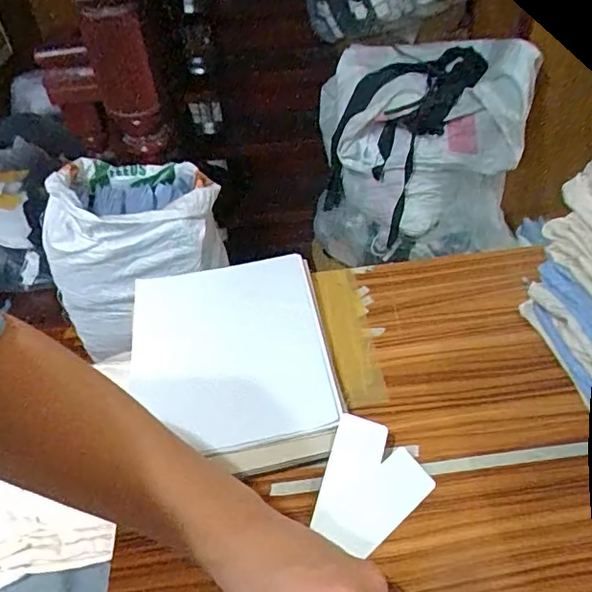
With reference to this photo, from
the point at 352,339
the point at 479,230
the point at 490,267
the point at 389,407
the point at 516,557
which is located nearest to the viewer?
the point at 516,557

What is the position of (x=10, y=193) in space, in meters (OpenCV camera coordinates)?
(-1.051, -0.379, 1.963)

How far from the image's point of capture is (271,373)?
0.542 metres

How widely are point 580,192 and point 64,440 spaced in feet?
1.551

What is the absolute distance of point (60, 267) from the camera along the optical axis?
126.6 cm

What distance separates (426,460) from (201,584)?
8.73 inches

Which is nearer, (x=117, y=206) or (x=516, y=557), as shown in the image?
(x=516, y=557)

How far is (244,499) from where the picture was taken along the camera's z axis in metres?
0.343

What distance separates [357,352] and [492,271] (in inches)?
8.44

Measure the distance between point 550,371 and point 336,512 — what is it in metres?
0.266

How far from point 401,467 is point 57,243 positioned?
1.019 m

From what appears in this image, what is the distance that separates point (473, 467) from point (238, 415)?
22.4 cm

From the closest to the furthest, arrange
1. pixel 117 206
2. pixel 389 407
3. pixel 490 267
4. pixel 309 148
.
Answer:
pixel 389 407, pixel 490 267, pixel 117 206, pixel 309 148

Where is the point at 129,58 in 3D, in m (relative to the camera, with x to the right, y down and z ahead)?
(-0.354, -0.505, 1.138)

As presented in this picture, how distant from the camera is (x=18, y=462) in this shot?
340 mm

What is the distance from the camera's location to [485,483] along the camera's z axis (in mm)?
474

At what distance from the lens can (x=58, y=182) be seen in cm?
122.1

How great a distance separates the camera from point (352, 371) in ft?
1.860

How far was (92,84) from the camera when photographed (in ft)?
4.178

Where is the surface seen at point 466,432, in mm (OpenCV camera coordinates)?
(162, 130, 510)

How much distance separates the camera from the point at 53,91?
53.25 inches

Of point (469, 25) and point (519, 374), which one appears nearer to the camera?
point (519, 374)

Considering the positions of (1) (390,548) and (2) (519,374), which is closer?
(1) (390,548)
